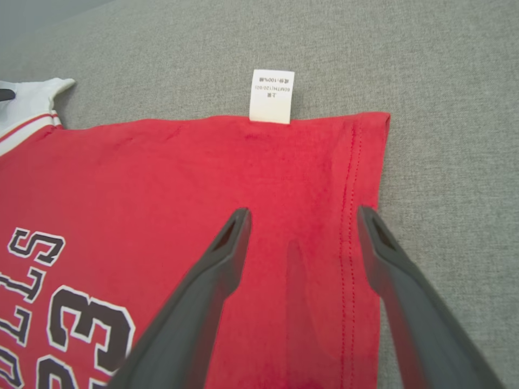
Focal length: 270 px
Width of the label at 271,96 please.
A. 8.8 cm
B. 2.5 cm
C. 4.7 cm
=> B
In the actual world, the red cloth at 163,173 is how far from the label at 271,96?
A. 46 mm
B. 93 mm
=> B
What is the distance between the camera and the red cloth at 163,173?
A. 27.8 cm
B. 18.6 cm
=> B
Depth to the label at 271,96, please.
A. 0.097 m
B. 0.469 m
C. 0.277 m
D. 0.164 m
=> D
